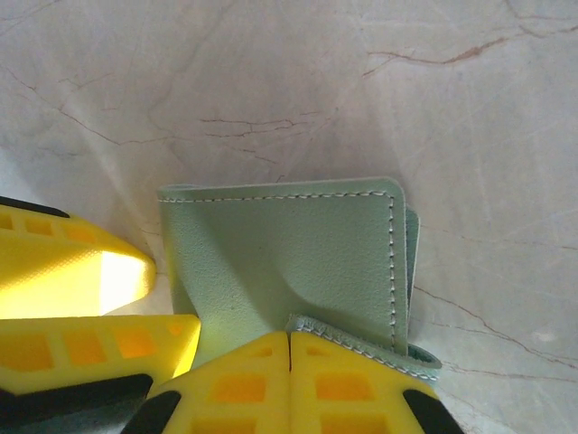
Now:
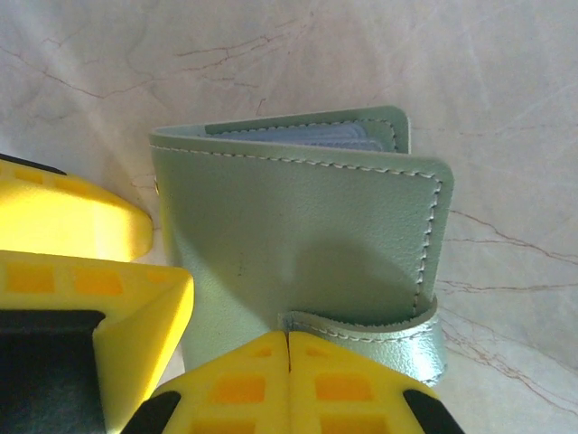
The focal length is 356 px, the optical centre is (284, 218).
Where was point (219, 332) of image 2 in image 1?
hidden
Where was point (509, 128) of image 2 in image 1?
[505, 240]
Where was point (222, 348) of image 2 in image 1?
hidden
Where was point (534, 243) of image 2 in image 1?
[516, 339]
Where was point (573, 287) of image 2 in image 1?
[546, 380]
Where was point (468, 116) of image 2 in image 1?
[470, 223]
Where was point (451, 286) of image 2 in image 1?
[439, 363]
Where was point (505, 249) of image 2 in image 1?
[490, 339]
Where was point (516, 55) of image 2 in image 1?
[517, 180]
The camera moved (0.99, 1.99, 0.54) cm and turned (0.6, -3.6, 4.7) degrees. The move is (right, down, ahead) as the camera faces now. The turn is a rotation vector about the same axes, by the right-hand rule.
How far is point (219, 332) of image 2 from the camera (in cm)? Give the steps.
Same point in image 1: hidden, so can't triangulate
Depth ≈ 10.3 cm
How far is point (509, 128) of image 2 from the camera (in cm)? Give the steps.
Same point in image 1: (505, 240)
Lens distortion: small
Corrected for the turn = (505, 240) rotated by (-0.6, 3.6, -4.7) degrees = (539, 225)
Disparity in y = 225 - 128 = 97 px
Pixels from centre = 225 - 218 = 7 px
Depth = (focal length × move down - pixels from centre × move ahead) / disparity = (356 × 1.99 - 7 × 0.54) / 97 = (708.44 - 3.78) / 97 = 704.66 / 97 = 7.3 cm
